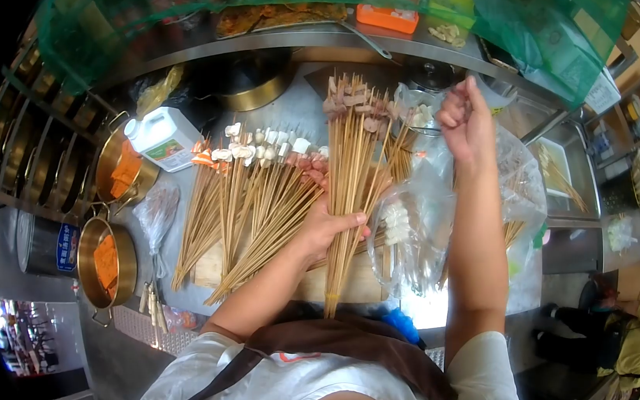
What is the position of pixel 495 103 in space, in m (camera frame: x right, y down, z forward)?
(0.577, -0.335, 0.603)

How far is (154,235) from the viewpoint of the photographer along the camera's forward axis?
21.25 inches

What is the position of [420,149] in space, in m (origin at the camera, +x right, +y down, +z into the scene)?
(0.264, -0.138, 0.588)

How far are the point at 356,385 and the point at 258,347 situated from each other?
109mm

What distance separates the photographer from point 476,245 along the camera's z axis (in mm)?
249

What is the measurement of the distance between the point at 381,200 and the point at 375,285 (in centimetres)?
19.4

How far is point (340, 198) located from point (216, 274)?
14.83 inches

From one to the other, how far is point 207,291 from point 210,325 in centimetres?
30.2

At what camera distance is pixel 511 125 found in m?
0.654

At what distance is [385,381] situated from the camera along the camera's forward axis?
0.172 metres

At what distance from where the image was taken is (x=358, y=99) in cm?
28.3

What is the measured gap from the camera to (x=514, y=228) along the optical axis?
1.545ft

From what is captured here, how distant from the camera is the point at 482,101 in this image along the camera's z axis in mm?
242

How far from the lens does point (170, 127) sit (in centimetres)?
46.5

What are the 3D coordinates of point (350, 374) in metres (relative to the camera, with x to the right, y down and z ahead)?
(0.026, 0.167, 0.185)

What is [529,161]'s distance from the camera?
1.628 ft

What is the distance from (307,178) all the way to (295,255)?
0.201m

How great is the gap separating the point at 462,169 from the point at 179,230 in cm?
69.1
